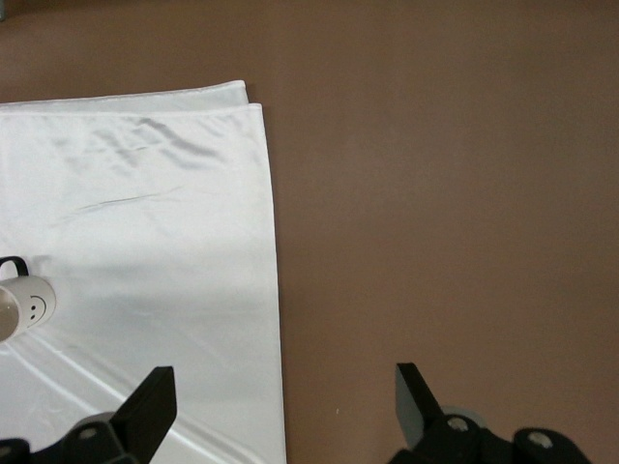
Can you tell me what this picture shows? A white mug with a smiley face and a black handle lies on its side on a folded white cloth, which rests on a plain brown surface, with two black gripper fingers at the bottom edge.
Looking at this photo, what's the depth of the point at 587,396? About 64.6 cm.
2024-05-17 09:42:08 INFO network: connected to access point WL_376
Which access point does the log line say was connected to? The log line says it connected to access point WL_376.
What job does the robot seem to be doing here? Possibly handling a mug or a cloth
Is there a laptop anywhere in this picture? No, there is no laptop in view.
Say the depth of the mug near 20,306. About 55.7 cm.
